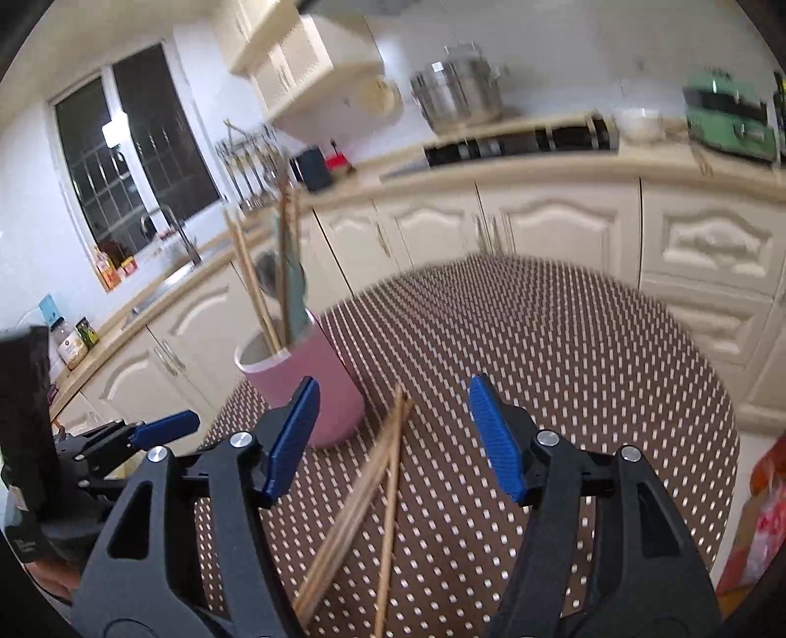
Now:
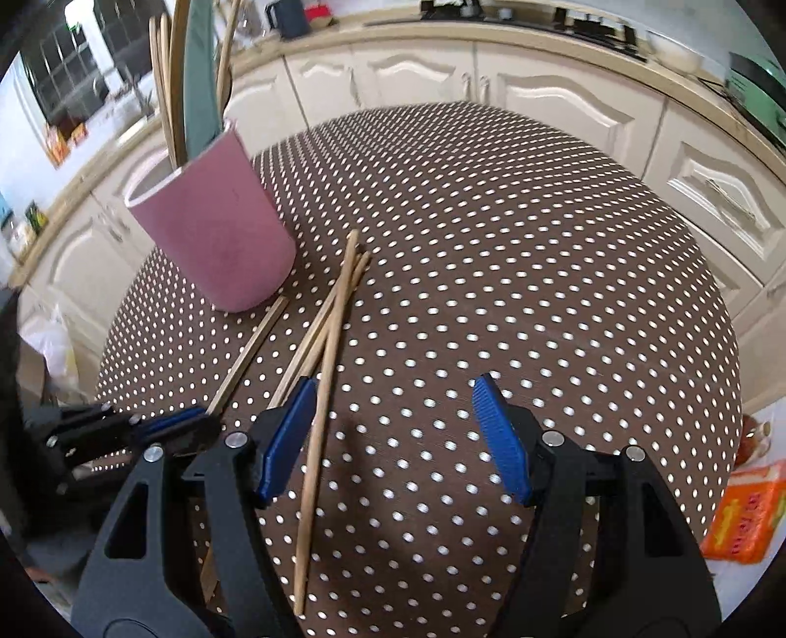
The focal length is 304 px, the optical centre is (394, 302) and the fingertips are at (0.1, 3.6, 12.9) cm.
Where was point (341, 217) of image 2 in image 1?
[392, 371]
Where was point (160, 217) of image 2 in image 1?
[272, 385]
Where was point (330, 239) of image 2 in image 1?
[386, 388]
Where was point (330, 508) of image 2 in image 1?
[401, 599]
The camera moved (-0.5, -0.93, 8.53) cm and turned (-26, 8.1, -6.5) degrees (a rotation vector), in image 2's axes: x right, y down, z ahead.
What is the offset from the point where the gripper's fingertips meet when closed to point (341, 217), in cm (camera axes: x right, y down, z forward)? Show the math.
Match in image 1: (392, 371)
Lens distortion: too large to triangulate
Depth by eye: about 23.2 cm
Right of the camera: about -4.2 cm
Down from the camera: about -6.8 cm
From the fingertips = (right, down, depth) - fingertips = (-4.2, -6.8, 23.2) - (0.1, 3.6, 12.9) = (-4.3, -10.4, 10.3) cm
Would the fingertips close on that exact spot? no
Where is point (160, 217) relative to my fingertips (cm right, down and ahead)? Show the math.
Match in image 1: (272, 385)
Lens distortion: too large to triangulate
Depth by eye: about 12.1 cm
Right of the camera: about -12.4 cm
Down from the camera: about -4.6 cm
From the fingertips = (right, down, depth) - fingertips = (-12.4, -4.6, 12.1) - (0.1, 3.6, 12.9) = (-12.5, -8.2, -0.8) cm
Would the fingertips close on that exact spot? no
